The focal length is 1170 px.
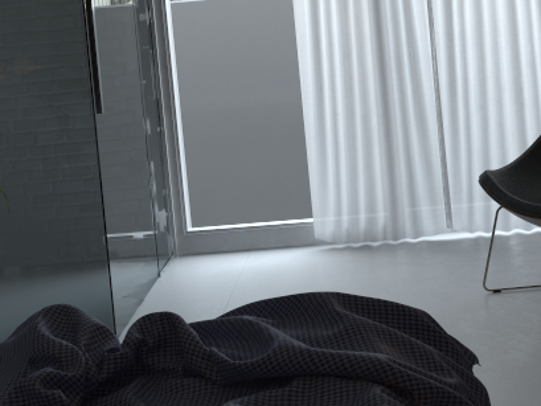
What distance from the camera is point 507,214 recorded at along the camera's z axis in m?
5.30

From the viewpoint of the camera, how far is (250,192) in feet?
18.2

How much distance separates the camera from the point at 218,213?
5.58 metres

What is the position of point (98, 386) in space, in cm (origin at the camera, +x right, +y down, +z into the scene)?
(-33, 35, 236)

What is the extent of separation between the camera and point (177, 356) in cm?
237

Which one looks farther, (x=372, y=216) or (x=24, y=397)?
(x=372, y=216)

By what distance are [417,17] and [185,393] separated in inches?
128

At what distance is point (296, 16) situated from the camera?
5213 millimetres

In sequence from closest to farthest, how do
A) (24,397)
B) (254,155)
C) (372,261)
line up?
(24,397)
(372,261)
(254,155)

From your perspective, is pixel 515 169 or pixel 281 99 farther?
pixel 281 99

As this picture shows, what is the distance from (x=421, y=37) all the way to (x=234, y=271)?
132cm

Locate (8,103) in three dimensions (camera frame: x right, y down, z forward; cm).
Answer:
(-94, -36, 426)

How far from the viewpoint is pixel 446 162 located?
17.4 feet

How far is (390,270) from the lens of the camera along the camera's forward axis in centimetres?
495

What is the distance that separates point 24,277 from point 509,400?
1852 millimetres

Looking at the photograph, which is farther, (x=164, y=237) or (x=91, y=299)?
(x=164, y=237)

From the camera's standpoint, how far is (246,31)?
17.7 ft

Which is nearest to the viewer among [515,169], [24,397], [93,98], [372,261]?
[24,397]

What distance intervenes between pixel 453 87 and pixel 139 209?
1478mm

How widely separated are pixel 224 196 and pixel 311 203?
41 centimetres

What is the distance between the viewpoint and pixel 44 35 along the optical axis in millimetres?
4200

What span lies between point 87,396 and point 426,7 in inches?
127

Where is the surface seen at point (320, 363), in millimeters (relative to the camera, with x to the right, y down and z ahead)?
(89, 274, 2105)
